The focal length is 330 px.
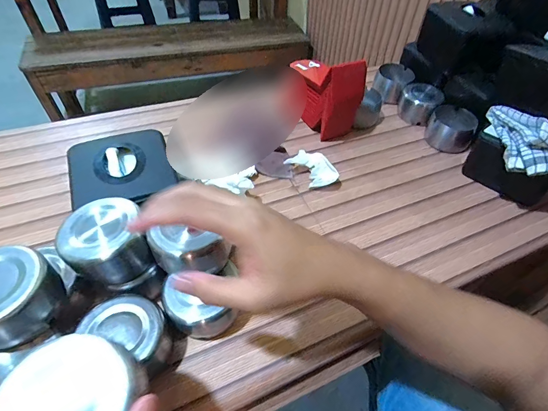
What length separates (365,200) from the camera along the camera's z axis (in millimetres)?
506

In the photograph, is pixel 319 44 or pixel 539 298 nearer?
pixel 539 298

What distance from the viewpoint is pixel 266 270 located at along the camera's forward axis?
0.233m

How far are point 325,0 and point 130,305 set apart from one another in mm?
1523

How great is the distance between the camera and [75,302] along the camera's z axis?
14.86 inches

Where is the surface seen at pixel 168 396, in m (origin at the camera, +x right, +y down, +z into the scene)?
(-0.101, 0.185, 0.328)

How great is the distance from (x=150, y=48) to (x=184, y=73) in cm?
15.5

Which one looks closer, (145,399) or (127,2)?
(145,399)

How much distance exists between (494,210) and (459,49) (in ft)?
0.975

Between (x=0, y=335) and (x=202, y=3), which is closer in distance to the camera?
(x=0, y=335)

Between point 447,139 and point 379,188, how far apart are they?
0.176 meters

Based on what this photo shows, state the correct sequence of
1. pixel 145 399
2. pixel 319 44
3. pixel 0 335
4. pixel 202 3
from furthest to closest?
pixel 202 3
pixel 319 44
pixel 0 335
pixel 145 399

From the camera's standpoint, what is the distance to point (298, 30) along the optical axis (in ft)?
5.516

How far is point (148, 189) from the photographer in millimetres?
410

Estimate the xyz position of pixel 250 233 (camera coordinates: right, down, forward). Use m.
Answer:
(-0.015, 0.019, 0.229)

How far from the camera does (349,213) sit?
486mm

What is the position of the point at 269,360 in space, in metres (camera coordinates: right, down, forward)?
(-0.003, 0.165, 0.352)

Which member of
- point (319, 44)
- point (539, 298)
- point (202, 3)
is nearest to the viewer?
point (539, 298)

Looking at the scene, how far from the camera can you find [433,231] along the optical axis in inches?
18.18

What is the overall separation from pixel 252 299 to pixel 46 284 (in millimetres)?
213

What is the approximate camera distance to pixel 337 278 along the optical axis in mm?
252

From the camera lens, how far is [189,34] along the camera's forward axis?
4.906 ft

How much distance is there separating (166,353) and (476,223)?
1.471 ft
